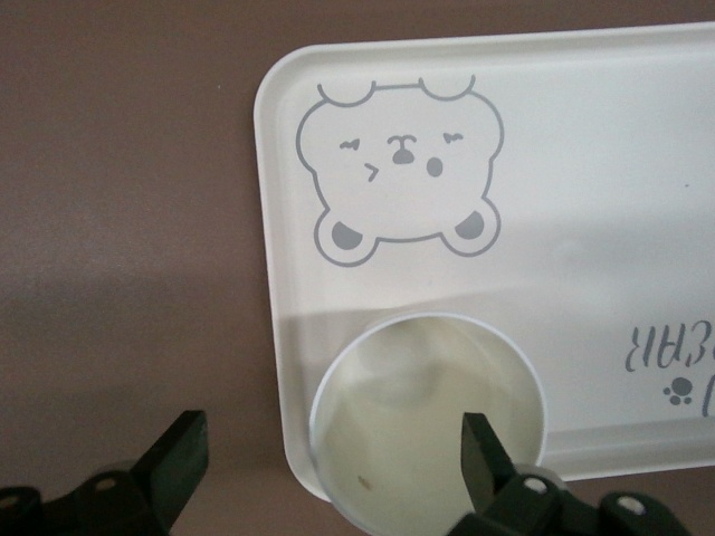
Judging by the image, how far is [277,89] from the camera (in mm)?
206

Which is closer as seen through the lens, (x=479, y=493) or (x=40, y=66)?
(x=479, y=493)

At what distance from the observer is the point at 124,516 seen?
0.09 m

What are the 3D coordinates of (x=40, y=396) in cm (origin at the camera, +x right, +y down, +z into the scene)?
(-16.0, 6.2, 21.4)

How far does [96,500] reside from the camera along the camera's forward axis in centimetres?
10.1

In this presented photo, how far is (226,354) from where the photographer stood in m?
0.22

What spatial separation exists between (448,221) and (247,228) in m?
0.10

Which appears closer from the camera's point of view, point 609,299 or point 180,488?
point 180,488

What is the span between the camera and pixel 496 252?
0.22m

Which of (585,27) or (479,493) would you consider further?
(585,27)

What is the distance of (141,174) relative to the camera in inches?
8.34

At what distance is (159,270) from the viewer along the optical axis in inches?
8.44

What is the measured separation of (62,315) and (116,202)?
62mm

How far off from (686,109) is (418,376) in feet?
0.64

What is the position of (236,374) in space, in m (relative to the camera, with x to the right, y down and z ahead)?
(-0.063, 0.051, 0.218)

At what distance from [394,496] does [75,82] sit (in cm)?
24.0

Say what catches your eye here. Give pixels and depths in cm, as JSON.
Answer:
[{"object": "tray", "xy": [625, 169], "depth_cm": 22.1}]

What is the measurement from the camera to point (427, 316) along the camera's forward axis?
8.43 inches
